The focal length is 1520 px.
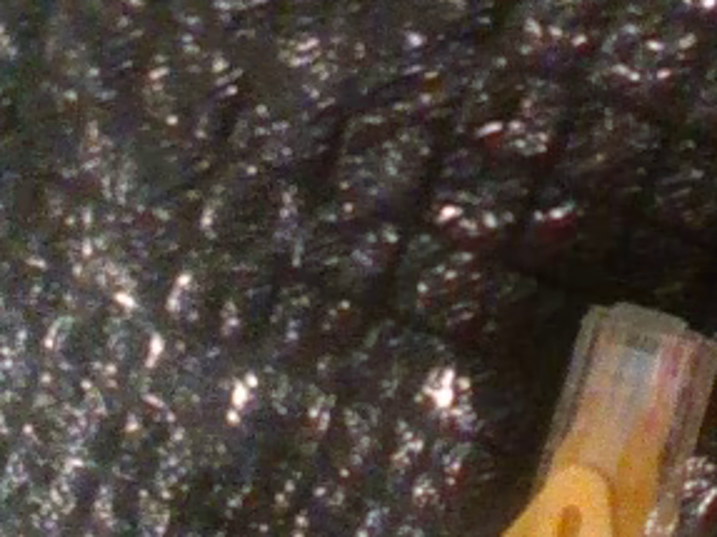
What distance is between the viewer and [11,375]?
14.8 cm

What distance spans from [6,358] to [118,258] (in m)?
0.016

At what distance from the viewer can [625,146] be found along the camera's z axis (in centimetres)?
12.8

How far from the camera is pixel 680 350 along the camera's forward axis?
12.7 centimetres

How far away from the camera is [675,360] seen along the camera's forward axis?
12.7cm

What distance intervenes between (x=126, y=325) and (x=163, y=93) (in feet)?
0.074

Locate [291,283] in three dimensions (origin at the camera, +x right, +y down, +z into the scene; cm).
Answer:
(-0.6, 0.1, 13.9)

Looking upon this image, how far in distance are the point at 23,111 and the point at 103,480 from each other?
1.42 inches

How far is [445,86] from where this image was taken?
0.426ft

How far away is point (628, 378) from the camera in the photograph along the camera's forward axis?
127mm

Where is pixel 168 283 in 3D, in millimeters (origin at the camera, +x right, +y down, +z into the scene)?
(-17, 1, 141)

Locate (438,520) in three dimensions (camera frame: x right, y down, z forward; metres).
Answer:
(0.008, 0.024, 0.143)

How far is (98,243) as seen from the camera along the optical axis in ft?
0.464

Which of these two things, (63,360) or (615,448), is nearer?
(615,448)

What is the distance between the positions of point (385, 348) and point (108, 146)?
0.100 feet

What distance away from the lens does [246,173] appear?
0.448ft

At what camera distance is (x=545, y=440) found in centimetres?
13.8

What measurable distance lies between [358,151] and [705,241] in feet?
0.103

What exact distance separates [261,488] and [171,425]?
0.010 meters
